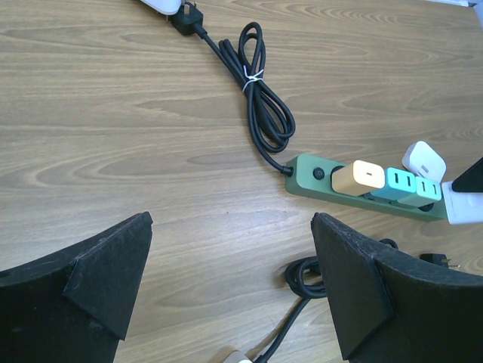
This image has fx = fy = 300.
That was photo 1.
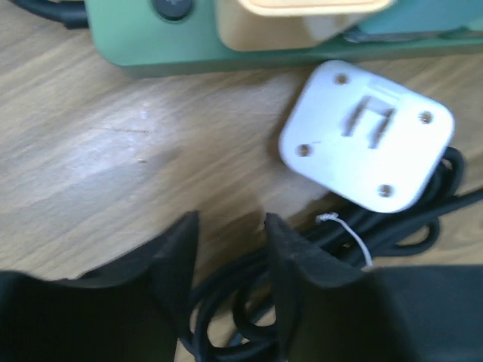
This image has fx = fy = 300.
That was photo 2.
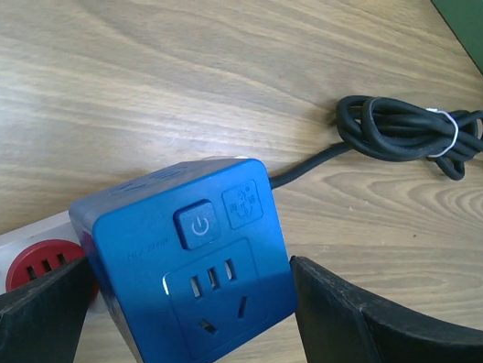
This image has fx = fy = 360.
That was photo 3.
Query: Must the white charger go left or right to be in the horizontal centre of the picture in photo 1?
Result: left
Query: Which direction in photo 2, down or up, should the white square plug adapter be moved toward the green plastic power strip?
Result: up
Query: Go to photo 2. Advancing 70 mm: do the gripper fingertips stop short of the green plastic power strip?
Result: no
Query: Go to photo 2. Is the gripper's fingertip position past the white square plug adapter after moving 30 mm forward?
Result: yes
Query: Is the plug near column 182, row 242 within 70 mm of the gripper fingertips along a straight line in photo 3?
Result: yes
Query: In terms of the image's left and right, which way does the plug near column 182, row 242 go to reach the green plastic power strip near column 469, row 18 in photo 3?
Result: right
